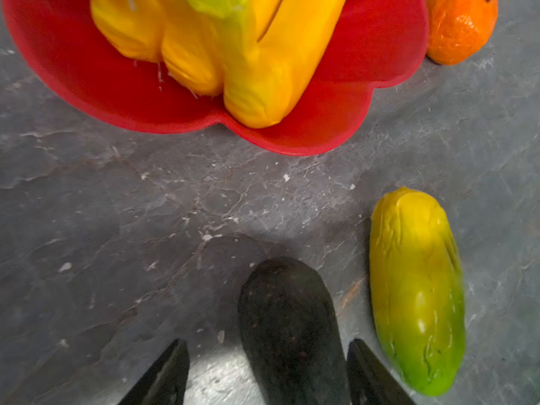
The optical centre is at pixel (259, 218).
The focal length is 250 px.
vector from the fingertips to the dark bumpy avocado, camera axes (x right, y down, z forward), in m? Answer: (0.011, -0.010, 0.017)
